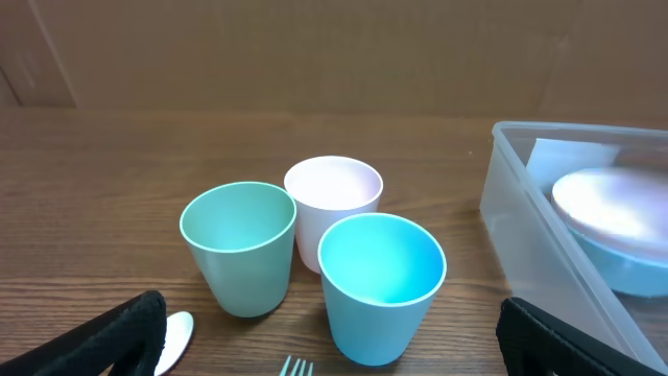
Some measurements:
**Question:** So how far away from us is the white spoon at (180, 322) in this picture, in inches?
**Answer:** 9.8 in, roughly.

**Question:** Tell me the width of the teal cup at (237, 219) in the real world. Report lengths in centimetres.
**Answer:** About 6.8 cm.

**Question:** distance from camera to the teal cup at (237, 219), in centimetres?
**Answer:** Approximately 27.5 cm.

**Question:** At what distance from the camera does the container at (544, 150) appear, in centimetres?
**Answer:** Looks like 33.2 cm.

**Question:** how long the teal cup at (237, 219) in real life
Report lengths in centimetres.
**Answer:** Estimated 9.9 cm.

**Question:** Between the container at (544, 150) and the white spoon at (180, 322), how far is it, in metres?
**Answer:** They're about 0.358 m apart.

